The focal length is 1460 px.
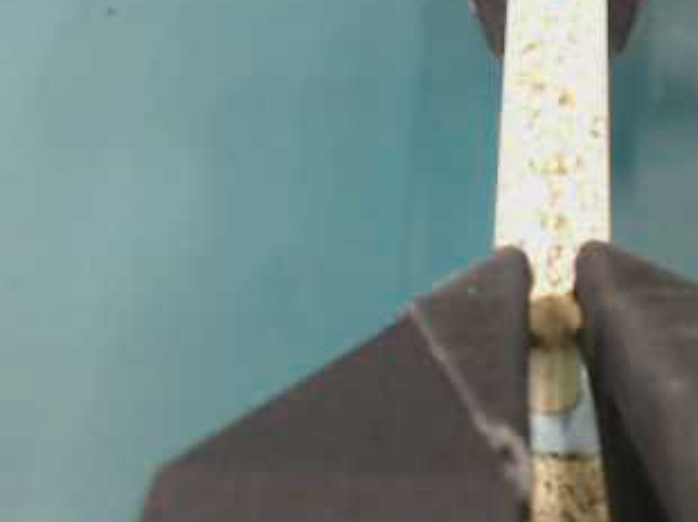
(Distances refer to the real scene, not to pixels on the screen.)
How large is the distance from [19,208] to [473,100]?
9.5 cm

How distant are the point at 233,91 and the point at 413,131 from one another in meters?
0.042

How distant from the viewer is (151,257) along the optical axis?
28.7 centimetres

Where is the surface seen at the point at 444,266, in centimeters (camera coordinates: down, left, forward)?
(0.1, -1.8, 27.2)

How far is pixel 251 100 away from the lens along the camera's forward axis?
1.021 feet

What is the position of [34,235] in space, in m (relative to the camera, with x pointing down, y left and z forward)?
(-0.005, 0.062, 0.296)

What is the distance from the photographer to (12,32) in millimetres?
337

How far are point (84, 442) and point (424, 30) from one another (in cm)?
11.7

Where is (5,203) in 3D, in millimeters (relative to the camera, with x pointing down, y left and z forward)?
(-12, 69, 303)

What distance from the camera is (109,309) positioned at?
0.281 meters

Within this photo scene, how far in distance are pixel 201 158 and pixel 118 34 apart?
47mm

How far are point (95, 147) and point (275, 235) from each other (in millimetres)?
49

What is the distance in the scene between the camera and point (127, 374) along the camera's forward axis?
0.886ft

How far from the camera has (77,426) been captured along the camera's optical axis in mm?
265

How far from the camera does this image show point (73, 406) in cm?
26.8

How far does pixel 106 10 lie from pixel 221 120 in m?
0.049

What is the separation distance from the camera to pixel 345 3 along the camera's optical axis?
327 mm

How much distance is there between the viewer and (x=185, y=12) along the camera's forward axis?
333 millimetres
